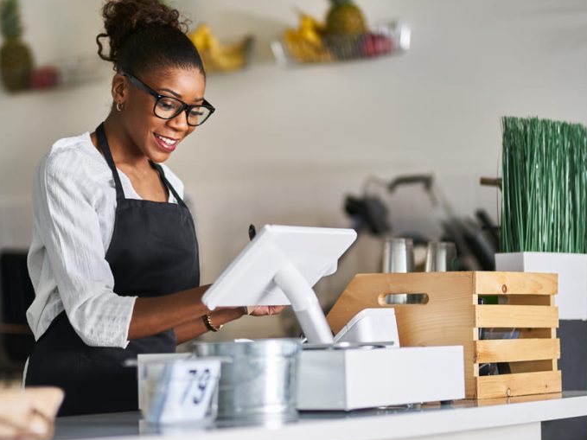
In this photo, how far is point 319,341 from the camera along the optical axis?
5.62ft

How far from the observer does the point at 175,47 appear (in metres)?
2.07

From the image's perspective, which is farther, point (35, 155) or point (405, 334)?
point (35, 155)

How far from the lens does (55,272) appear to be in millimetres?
1887

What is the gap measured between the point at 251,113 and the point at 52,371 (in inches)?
128

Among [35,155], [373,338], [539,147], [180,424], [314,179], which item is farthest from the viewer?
[35,155]

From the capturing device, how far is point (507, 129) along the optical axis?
225 cm

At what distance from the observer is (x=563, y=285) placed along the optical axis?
2328mm

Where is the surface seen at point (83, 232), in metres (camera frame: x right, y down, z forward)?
(-0.37, 0.02, 1.89)

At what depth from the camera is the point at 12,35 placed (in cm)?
593

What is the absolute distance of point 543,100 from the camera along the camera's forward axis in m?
4.40

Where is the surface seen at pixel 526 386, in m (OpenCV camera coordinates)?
(0.44, 0.32, 2.08)

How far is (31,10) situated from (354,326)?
466 cm

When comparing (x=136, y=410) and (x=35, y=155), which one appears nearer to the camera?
(x=136, y=410)

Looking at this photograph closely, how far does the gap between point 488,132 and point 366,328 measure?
2.81 m

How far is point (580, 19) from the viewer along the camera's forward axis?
4382 millimetres

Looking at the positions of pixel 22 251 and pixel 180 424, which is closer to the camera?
pixel 180 424

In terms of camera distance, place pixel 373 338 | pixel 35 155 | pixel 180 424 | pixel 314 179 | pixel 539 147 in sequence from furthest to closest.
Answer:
pixel 35 155 > pixel 314 179 > pixel 539 147 > pixel 373 338 > pixel 180 424

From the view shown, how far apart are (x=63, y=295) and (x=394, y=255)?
2.25ft

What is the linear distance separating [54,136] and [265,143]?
1.39 meters

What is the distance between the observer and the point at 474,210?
177 inches

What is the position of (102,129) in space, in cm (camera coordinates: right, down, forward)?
(-38, -18, 215)

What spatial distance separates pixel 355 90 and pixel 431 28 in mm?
448
